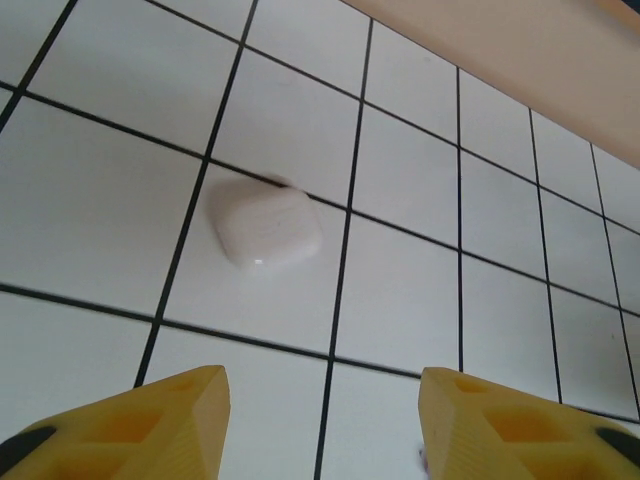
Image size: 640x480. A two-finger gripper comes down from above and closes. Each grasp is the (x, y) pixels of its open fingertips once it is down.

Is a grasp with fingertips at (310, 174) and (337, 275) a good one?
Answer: No

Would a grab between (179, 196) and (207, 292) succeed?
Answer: No

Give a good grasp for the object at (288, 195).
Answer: [[250, 182], [289, 283]]

